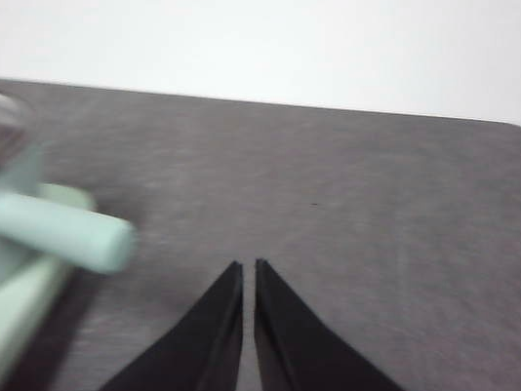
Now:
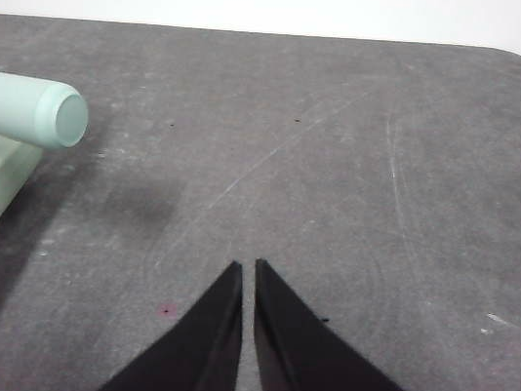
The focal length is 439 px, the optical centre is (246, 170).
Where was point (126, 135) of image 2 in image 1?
[159, 217]
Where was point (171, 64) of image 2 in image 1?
[201, 140]
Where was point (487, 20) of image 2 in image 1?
[503, 98]
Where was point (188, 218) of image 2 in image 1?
hidden
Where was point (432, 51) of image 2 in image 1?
[449, 126]
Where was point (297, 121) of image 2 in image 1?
[314, 204]
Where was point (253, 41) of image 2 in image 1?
[277, 114]
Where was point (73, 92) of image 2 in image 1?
[120, 225]
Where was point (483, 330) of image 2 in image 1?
out of view
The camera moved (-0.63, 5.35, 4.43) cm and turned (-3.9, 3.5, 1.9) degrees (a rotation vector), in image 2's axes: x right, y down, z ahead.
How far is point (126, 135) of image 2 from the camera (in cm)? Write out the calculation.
Match in image 1: (159, 217)
Lens distortion: small
Corrected for the turn = (159, 217) rotated by (3.9, -3.5, -1.9) degrees = (132, 191)
Disparity in y = 191 - 135 = 56 px
Pixels from centre = 191 - 170 = 21 px
Depth = (focal length · move down - pixels from centre · move ahead) / disparity = (439 · 5.35 - 21 · 4.43) / 56 = (2348.65 - 93.03) / 56 = 2255.62 / 56 = 40.3 cm
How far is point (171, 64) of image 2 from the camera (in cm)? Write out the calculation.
Match in image 1: (201, 140)
Lens distortion: small
Corrected for the turn = (201, 140) rotated by (3.9, -3.5, -1.9) degrees = (172, 111)
Disparity in y = 111 - 64 = 47 px
Pixels from centre = 111 - 170 = -59 px
Depth = (focal length · move down - pixels from centre · move ahead) / disparity = (439 · 5.35 - (-59) · 4.43) / 47 = (2348.65 - (-261.37)) / 47 = 2610.02 / 47 = 55.5 cm
